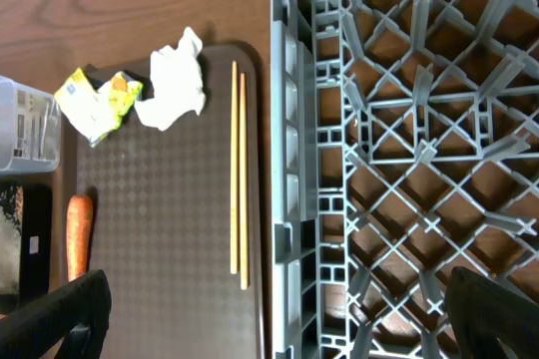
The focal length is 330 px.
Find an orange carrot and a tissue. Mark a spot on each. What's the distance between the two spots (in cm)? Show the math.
Orange carrot: pixel (81, 205), depth ≈ 41.9 cm
Tissue: pixel (175, 68), depth ≈ 37.3 cm
Gap across the image ≈ 21.4 cm
Depth gap = 41.9 − 37.3 = 4.6 cm
Distance = √(gap across the image² + depth gap²) = √(21.4² + 4.6²) = 21.9 cm
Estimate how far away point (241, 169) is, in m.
0.360
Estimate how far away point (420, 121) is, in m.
0.294
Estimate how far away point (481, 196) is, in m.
0.280
